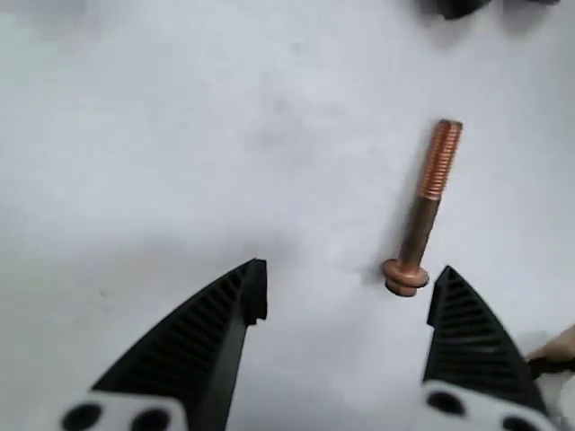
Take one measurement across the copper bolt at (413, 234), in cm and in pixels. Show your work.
True size ≈ 7.8 cm
Endpoints: (399, 296), (439, 120)
Size in the image = √((439 − 399)² + (296 − 120)²) = 180 px
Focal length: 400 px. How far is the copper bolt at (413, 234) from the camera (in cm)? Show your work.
Distance from the camera = focal length × true size / size in the image = 400 × 7.8 / 180 = 17.3 cm
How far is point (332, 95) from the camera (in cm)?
14.6
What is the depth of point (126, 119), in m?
0.140
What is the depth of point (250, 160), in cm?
15.3
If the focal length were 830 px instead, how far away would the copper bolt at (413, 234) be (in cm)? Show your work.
Distance from the camera = focal length × true size / size in the image = 830 × 7.8 / 180 = 36.0 cm
